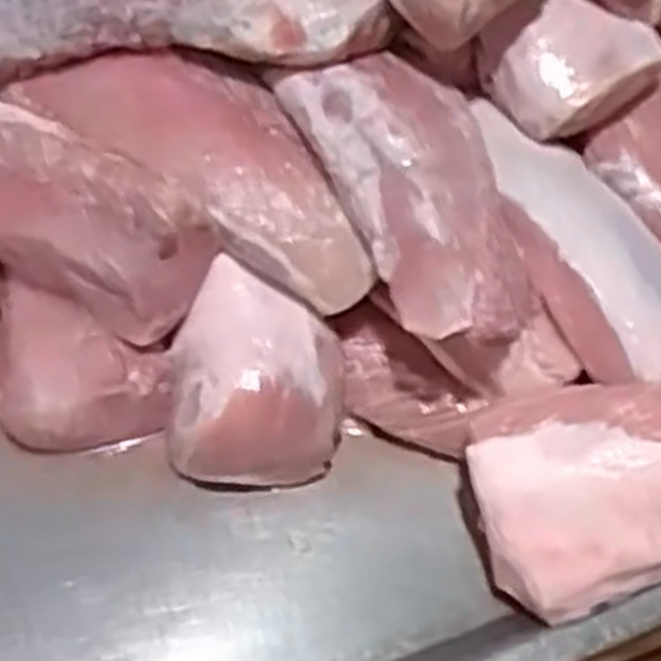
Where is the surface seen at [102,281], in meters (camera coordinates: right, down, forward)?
(-0.161, -0.035, 0.772)

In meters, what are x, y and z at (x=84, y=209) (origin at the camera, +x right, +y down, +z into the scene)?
(-0.173, -0.085, 0.762)

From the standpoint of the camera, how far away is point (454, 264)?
706mm

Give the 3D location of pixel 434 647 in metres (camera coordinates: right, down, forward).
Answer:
(0.068, 0.208, 0.738)

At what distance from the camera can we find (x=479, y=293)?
0.711m

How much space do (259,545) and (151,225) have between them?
9.31 inches

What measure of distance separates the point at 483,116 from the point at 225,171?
0.201 meters

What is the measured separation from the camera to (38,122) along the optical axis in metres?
0.827

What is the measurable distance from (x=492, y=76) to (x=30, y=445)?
0.443 meters

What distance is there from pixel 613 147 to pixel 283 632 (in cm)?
43.2

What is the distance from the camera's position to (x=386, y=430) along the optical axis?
0.809 meters

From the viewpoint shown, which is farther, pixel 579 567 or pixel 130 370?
pixel 130 370

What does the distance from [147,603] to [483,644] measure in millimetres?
225

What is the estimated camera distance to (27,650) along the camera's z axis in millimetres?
730

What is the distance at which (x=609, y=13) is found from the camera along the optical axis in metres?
0.807

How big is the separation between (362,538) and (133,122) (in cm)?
34.4

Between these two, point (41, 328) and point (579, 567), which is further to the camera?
point (41, 328)

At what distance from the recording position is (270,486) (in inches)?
31.34

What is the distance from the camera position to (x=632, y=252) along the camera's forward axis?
78.5cm

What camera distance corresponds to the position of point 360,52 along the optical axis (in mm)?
786
